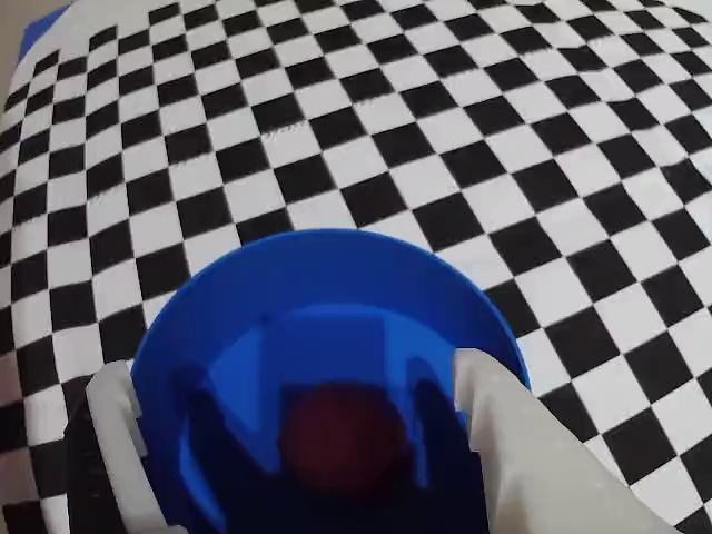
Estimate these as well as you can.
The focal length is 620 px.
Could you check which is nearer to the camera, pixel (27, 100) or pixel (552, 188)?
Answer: pixel (552, 188)
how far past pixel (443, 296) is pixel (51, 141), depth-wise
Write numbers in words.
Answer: eight centimetres
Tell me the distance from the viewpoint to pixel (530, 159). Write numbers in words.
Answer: twenty-three centimetres
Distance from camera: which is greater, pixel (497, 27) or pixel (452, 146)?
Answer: pixel (497, 27)
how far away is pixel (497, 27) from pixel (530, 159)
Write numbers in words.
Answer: nine centimetres
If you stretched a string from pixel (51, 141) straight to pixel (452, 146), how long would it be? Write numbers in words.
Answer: twenty centimetres
